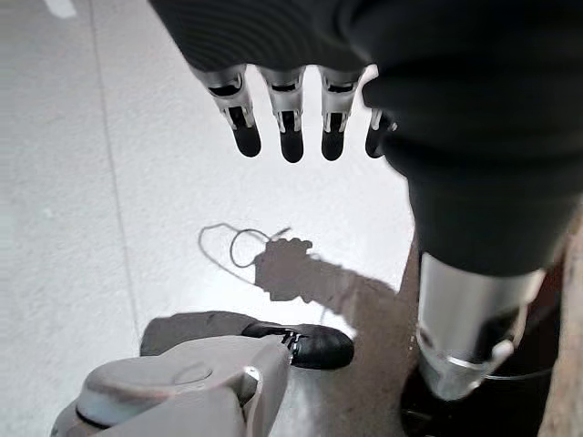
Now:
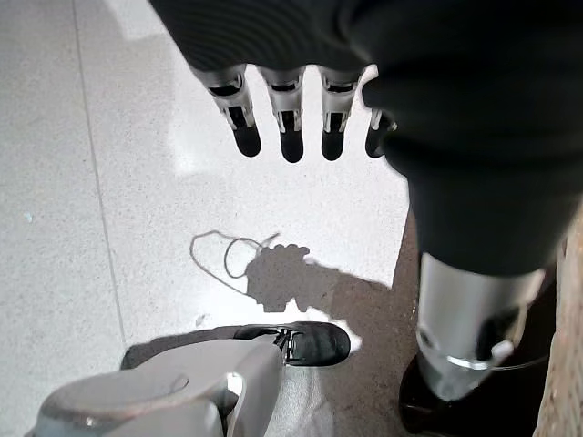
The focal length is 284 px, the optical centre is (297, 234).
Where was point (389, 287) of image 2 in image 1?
[395, 291]
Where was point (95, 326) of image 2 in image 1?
[110, 320]
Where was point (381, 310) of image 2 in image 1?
[386, 315]
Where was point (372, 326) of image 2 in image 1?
[376, 330]
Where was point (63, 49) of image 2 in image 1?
[82, 48]
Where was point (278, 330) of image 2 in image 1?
[285, 331]
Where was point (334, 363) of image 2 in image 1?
[338, 367]
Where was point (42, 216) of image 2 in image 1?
[61, 213]
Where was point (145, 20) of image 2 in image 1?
hidden
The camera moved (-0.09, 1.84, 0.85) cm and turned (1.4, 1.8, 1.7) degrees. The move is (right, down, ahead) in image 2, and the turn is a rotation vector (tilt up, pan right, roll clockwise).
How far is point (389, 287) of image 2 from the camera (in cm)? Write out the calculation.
Match in image 1: (395, 291)
Lens distortion: small
Without the rotation = (395, 291) rotated by (-1.4, -1.8, -1.7) degrees = (387, 295)
Parallax in y = 295 - 287 = 8 px, too small to triangulate
Depth by eye ≈ 51.6 cm
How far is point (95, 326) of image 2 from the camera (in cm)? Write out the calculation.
Match in image 1: (110, 320)
Lens distortion: small
Without the rotation = (110, 320) rotated by (-1.4, -1.8, -1.7) degrees = (98, 335)
Parallax in y = 335 - 326 = 9 px, too small to triangulate
Depth by eye ≈ 45.0 cm
